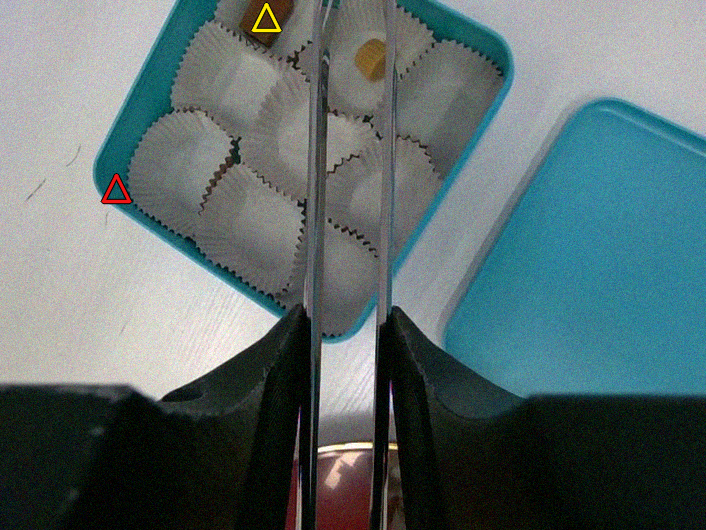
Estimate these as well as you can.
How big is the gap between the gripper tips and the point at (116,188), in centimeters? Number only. 20.0
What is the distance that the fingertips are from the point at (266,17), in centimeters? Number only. 22.0
